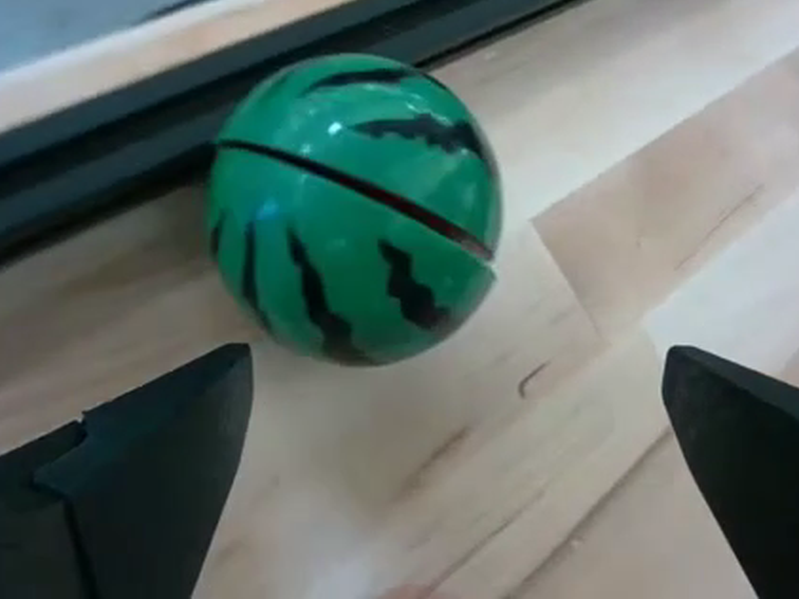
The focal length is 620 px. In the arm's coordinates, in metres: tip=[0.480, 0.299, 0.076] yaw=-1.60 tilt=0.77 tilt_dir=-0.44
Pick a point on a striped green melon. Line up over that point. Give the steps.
Striped green melon: at (353, 205)
Going straight down, the gripper lands at: (373, 404)
Offset right in the image ~ -0.023 m
Offset up in the image ~ 0.026 m
Image right, in the arm's axes = (cos(yaw), sin(yaw)) = (cos(-1.60), sin(-1.60)) = (-0.029, -1.000)
Image up, in the arm's axes = (-sin(yaw), cos(yaw)) = (1.000, -0.029)
Move = offset right * image right + offset up * image up = -0.023 * (-0.029, -1.000) + 0.026 * (1.000, -0.029) = (0.027, 0.022) m
Target = tip + move = (0.480, 0.299) + (0.027, 0.022) = (0.507, 0.321) m
Length of the move = sqrt(0.027**2 + 0.022**2) = 0.035 m
Lined up before the move (within 0.02 m)? 0.035 >= 0.02, so no
